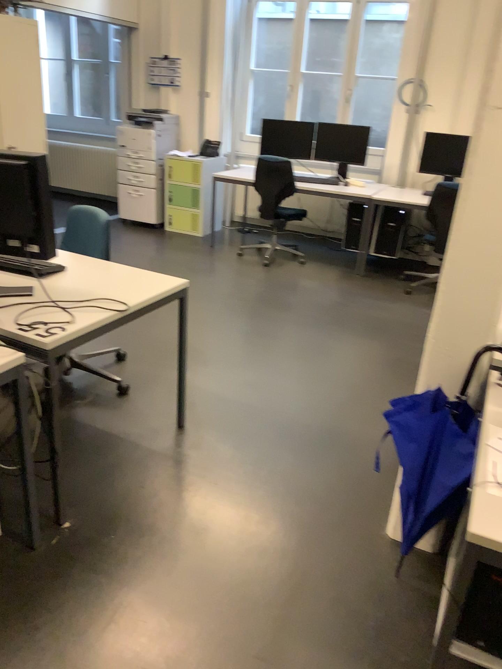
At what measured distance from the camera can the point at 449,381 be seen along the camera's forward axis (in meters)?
1.80

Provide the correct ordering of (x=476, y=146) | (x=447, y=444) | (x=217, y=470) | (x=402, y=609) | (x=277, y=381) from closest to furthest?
1. (x=476, y=146)
2. (x=447, y=444)
3. (x=402, y=609)
4. (x=217, y=470)
5. (x=277, y=381)

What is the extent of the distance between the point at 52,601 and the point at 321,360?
2089 millimetres

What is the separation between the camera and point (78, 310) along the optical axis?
1982 millimetres

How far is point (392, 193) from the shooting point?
4.85 meters

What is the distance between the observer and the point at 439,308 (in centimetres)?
172

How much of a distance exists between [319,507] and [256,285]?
108 inches

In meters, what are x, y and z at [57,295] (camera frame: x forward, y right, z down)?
(2.10, -0.73, -0.12)

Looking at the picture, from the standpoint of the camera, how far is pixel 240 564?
189 centimetres

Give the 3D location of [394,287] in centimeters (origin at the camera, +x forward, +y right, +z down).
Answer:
(484, 126, -35)

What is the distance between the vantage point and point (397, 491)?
6.03 ft

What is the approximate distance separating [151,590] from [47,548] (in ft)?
1.34

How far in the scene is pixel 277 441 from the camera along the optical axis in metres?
2.59

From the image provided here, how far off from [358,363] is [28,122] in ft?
10.6

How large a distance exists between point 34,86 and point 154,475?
137 inches

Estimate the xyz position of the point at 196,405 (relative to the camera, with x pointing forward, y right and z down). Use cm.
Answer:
(285, -28, 40)

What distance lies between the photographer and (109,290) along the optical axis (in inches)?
86.7

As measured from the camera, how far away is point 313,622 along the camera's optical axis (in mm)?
1703

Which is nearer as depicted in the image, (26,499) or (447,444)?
(447,444)

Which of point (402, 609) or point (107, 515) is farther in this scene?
point (107, 515)

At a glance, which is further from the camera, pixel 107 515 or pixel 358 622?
pixel 107 515

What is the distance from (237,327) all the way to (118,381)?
1.14m

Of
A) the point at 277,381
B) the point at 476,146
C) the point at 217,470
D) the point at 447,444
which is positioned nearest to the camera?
the point at 476,146
